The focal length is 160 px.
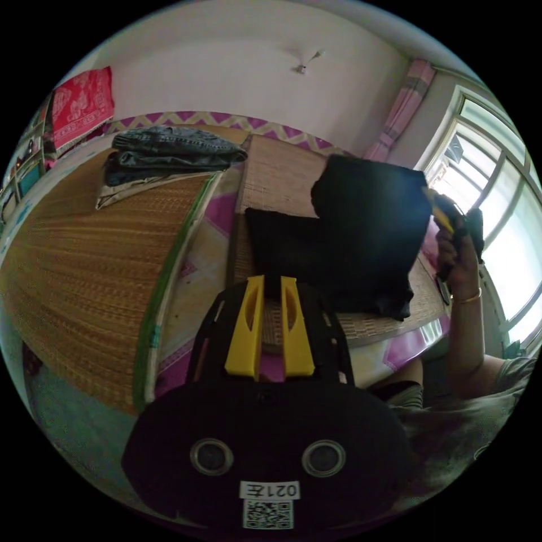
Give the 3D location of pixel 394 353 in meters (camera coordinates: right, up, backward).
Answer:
(0.270, -0.170, -0.267)

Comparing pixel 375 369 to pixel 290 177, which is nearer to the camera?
pixel 375 369

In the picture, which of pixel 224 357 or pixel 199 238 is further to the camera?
pixel 199 238

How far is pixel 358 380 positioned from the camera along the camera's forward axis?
0.714 feet

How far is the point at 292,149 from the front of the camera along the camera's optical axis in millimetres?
1129

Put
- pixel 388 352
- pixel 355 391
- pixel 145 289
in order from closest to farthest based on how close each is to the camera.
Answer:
1. pixel 355 391
2. pixel 145 289
3. pixel 388 352

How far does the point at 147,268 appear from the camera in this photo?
19.7 cm

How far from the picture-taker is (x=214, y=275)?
9.86 inches

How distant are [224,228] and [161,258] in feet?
0.481

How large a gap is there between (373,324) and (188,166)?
23.52 inches

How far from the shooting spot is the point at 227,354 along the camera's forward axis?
0.067 m

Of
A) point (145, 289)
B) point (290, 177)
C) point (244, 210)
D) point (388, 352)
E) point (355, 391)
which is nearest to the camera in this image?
point (355, 391)

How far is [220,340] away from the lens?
73 mm

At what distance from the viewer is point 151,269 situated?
0.198 m

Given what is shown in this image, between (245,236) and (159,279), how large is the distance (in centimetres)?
17.9

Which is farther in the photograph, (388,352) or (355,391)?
(388,352)

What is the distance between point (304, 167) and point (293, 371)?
1.047 meters

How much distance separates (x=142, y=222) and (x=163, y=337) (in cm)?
22.8

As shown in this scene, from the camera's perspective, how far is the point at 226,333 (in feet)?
0.251

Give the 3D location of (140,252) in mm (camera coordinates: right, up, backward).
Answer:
(-218, 40, -205)

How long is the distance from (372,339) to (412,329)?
18.3cm

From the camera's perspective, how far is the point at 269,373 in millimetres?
194

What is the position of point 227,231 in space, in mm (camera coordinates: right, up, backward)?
(-95, 92, -315)
